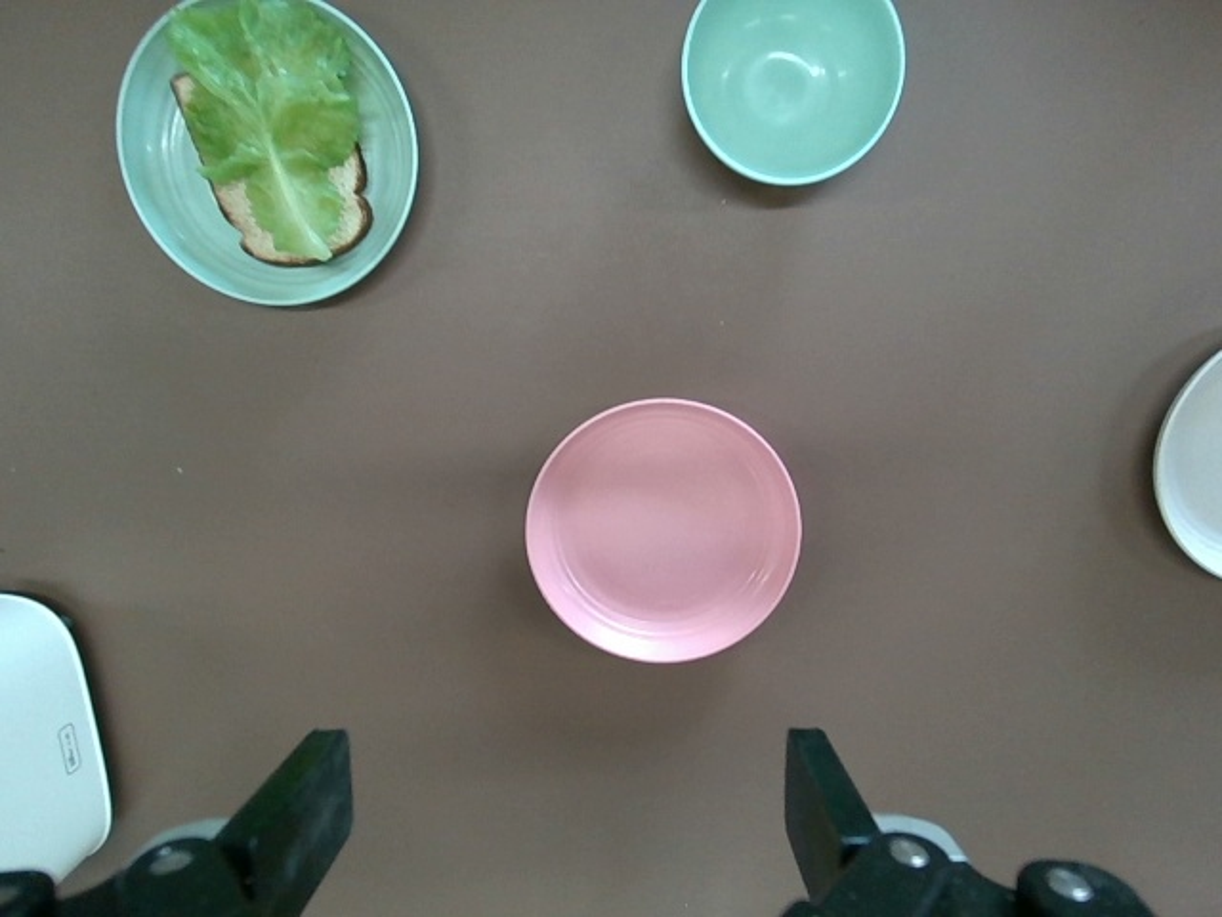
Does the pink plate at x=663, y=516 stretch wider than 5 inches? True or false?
true
